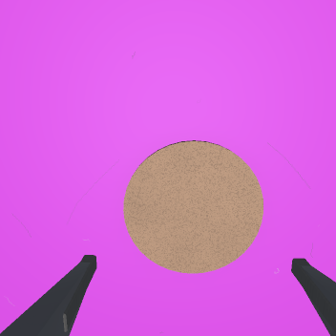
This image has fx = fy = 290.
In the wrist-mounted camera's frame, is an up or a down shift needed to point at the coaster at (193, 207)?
up
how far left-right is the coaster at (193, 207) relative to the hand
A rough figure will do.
3 millimetres right
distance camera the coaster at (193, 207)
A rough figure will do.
roughly 180 millimetres
